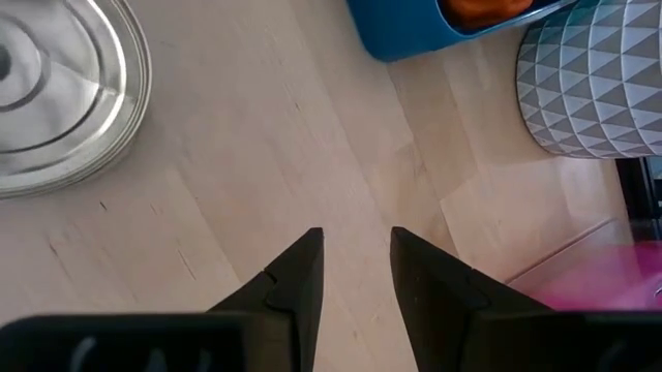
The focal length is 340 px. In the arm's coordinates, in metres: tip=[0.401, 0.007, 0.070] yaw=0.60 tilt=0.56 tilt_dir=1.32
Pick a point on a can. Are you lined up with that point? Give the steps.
Can: at (52, 93)
Spot straight below the gripper: (283, 218)
Gap right in the picture ≈ -0.102 m
Gap up in the picture ≈ 0.056 m
Picture right, in the arm's axes = (cos(yaw), sin(yaw)) = (cos(0.60), sin(0.60)) = (0.825, 0.565)
Picture up, in the arm's axes = (-sin(yaw), cos(yaw)) = (-0.565, 0.825)
Move = gap right × picture right + gap up × picture up = -0.102 × (0.825, 0.565) + 0.056 × (-0.565, 0.825) = (-0.116, -0.011) m
Target = tip + move = (0.401, 0.007) + (-0.116, -0.011) = (0.285, -0.004) m
Length of the move = √((-0.116)² + (-0.011)²) = 0.117 m
Lined up (within 0.02 m)? 0.117 ≥ 0.02, so no
